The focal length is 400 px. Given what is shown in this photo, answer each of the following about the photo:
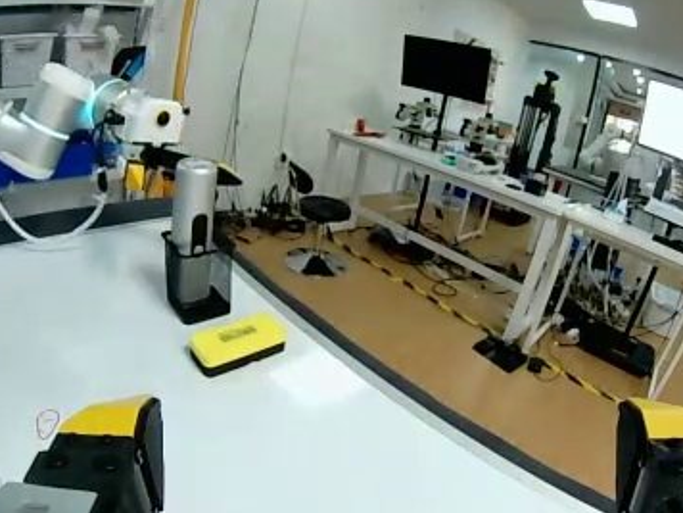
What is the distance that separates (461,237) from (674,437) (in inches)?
128.50

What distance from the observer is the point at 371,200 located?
3.819 metres

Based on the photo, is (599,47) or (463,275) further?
(599,47)

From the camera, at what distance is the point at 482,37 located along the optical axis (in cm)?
411.2

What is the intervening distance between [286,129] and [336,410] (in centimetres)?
278.9

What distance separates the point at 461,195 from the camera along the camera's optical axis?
154.07 inches

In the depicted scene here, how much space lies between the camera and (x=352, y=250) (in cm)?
274.1

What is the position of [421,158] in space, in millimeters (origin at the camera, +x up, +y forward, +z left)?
(522, 2085, -421)

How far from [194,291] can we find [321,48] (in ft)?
9.304

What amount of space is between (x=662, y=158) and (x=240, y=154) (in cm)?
266.8

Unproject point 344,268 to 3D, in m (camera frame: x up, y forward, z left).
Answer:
(-0.070, 2.473, -0.017)

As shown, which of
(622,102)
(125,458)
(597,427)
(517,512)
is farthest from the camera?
(622,102)

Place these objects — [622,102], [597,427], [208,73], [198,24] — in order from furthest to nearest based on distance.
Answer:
[622,102]
[208,73]
[198,24]
[597,427]

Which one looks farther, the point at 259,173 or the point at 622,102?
the point at 622,102

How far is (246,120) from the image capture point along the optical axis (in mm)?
2657

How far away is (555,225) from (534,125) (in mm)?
2567

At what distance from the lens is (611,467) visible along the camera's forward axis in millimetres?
1140

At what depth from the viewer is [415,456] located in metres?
0.347

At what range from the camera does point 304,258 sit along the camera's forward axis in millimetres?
2517

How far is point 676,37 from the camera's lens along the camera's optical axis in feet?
9.493

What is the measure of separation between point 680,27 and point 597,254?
296.1 cm

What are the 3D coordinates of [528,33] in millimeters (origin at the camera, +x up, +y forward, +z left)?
(3280, 4836, -2690)

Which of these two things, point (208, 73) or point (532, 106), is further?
point (532, 106)
